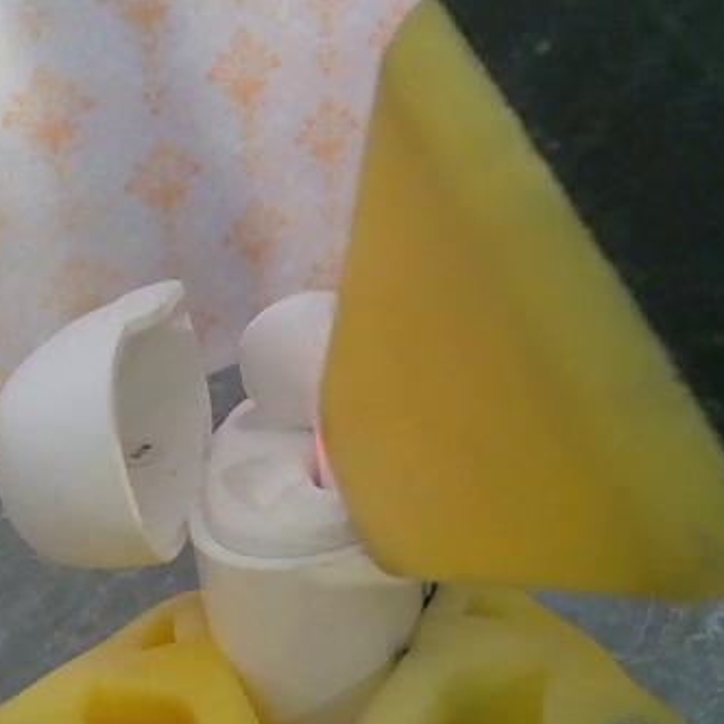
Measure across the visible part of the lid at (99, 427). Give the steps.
Physical span: about 2.3 cm
Opposite edges: (78, 321), (127, 565)
Span in the image = sqrt((127 - 78)^2 + (565 - 321)^2) = 249 px
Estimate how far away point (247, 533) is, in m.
0.07
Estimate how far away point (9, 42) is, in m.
0.50
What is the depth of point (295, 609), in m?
0.07
